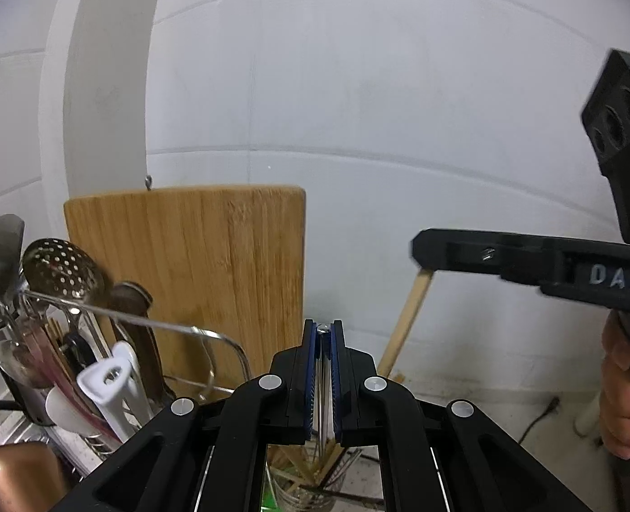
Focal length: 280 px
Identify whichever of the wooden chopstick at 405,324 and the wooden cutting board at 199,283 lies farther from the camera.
The wooden cutting board.

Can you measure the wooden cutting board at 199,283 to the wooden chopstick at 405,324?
Roughly 15.7 centimeters.

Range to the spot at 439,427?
Roughly 6.2 centimeters.

